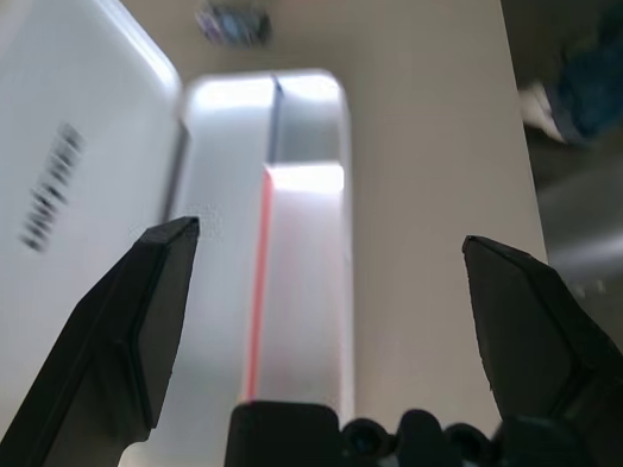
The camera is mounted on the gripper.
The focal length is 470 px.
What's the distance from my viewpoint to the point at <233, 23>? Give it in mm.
about 287 millimeters
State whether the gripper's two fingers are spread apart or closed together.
The two black fingers are spread wide apart.
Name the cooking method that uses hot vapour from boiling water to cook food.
Steaming
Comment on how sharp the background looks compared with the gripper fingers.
The background is noticeably blurry, while the gripper fingers look fairly sharp.
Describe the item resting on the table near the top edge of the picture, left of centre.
It is a small, blurry, dark object with shiny bluish and silvery patches, too out of focus to identify for sure.
